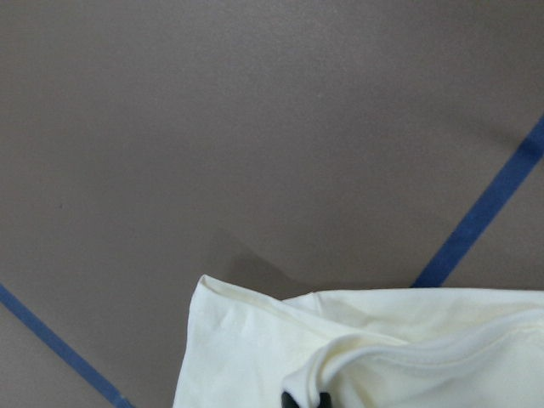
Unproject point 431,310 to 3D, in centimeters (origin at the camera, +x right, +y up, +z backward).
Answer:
(6.8, -4.7, -17.0)

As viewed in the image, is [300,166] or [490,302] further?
[300,166]

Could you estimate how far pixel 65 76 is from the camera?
0.228 metres

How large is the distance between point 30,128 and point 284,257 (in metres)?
0.173

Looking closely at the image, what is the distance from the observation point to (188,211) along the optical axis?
0.210 metres

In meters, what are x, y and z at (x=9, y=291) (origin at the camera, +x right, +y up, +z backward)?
(-0.167, -0.057, -0.248)

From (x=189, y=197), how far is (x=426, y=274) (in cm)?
12.4

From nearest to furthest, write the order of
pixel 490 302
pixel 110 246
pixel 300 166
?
pixel 490 302 < pixel 300 166 < pixel 110 246

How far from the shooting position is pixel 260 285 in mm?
201

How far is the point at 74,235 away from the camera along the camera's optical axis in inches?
9.13

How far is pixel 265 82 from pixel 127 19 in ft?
0.288

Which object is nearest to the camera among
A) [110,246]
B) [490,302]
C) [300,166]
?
[490,302]

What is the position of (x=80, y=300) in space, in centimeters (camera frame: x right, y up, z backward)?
(-11.4, -5.8, -23.3)

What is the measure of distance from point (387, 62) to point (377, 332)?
0.122 metres

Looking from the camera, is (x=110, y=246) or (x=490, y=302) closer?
(x=490, y=302)

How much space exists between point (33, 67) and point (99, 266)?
0.125 m

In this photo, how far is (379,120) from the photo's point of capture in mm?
181

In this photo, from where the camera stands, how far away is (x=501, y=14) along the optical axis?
0.165 metres

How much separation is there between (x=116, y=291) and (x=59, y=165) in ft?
0.268

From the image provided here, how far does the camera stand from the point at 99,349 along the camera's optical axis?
0.758 ft

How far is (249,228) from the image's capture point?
201 millimetres

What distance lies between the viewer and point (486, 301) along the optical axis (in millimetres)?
165

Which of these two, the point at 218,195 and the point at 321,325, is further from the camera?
the point at 218,195
